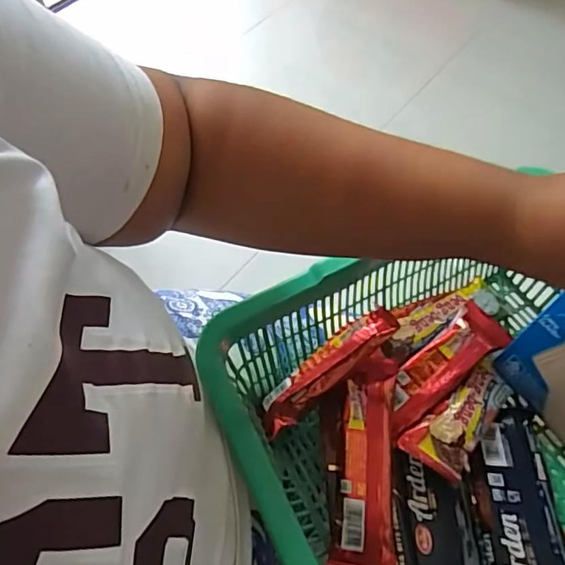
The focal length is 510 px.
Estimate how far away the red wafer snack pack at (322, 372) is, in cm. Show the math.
Endpoints: (263, 424), (390, 311)
Physical size ≈ 14.0 cm
Size in the image = √((390 − 263)² + (424 − 311)²) = 170 px
Depth = focal length × physical size / size in the image = 510 × 14.0 / 170 = 42.0 cm
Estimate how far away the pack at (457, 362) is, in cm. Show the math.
Endpoints: (390, 432), (506, 330)
Physical size ≈ 12.8 cm
Size in the image = √((506 − 390)² + (432 − 330)²) = 154 px
Depth = focal length × physical size / size in the image = 510 × 12.8 / 154 = 42.4 cm
